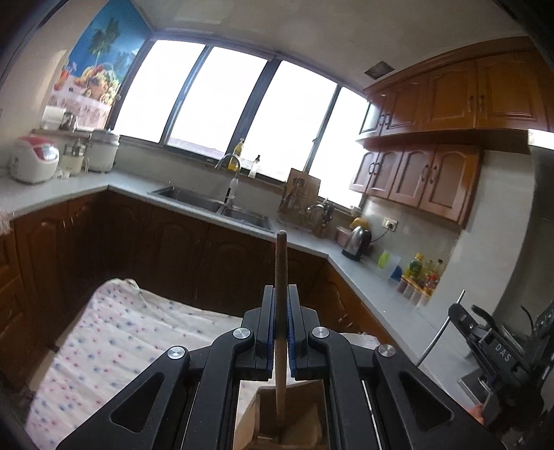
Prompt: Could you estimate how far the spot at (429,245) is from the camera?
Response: I'd estimate 1.13 metres.

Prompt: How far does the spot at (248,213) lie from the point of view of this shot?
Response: Estimated at 1.52 metres.

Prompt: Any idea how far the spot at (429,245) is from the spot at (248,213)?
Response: 1.28 metres

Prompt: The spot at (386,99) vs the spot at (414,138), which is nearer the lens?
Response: Closer: the spot at (414,138)

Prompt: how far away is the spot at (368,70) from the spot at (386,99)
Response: I get 0.32 metres.

